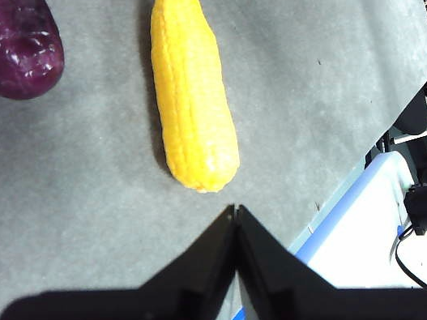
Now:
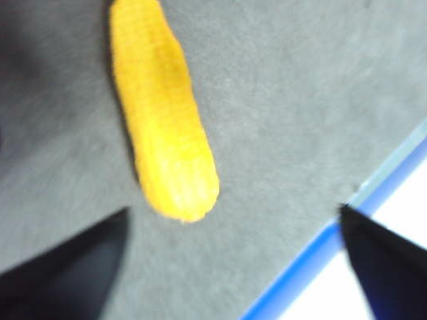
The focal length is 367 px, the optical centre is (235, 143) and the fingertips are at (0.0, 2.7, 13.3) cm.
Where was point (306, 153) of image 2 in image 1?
[283, 167]
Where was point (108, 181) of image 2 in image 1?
[131, 149]
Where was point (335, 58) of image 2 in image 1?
[300, 95]
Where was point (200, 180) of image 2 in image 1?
[228, 148]
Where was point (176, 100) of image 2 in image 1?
[211, 76]
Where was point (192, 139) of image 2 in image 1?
[223, 111]
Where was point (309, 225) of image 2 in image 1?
[286, 233]
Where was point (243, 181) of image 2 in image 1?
[238, 179]
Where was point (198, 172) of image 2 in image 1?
[226, 140]
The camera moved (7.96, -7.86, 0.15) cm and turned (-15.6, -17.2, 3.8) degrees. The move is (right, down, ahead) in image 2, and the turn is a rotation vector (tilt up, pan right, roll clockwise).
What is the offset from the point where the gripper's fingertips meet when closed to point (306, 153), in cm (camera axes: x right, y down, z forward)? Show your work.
Match in image 1: (283, 167)
Lens distortion: small
Without the rotation = (283, 167) rotated by (15.6, 17.2, -3.8) degrees = (405, 55)
Shift in x = 405 - 306 = 99 px
Pixels from centre = 405 - 235 = 170 px
Depth = (focal length * move right - pixels from centre * move ahead) / shift = (367 * 7.96 - 170 * 0.15) / 99 = (2921.32 - 25.5) / 99 = 2895.82 / 99 = 29.3 cm
Right of the camera = (x - centre x) * depth / focal length = (306 - 235) * 29.3 / 367 = 5.7 cm
Down from the camera = (y - centre y) * depth / focal length = (153 - 143) * 29.3 / 367 = 0.8 cm
From the fingertips = (right, down, depth) - fingertips = (5.7, 0.8, 29.3) - (0.0, 2.7, 13.3) = (5.7, -1.9, 16.0) cm
Between the fingers? no
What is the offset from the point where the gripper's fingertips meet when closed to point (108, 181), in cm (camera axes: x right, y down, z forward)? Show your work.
Match in image 1: (131, 149)
Lens distortion: small
Without the rotation = (131, 149) rotated by (15.6, 17.2, -3.8) degrees = (240, 51)
Shift in x = 240 - 108 = 132 px
Pixels from centre = 240 - 235 = 5 px
Depth = (focal length * move right - pixels from centre * move ahead) / shift = (367 * 7.96 - 5 * 0.15) / 132 = (2921.32 - 0.75) / 132 = 2920.57 / 132 = 22.1 cm
Right of the camera = (x - centre x) * depth / focal length = (108 - 235) * 22.1 / 367 = -7.6 cm
Down from the camera = (y - centre y) * depth / focal length = (181 - 143) * 22.1 / 367 = 2.3 cm
From the fingertips = (right, down, depth) - fingertips = (-7.6, 2.3, 22.1) - (0.0, 2.7, 13.3) = (-7.6, -0.4, 8.8) cm
Between the fingers? no
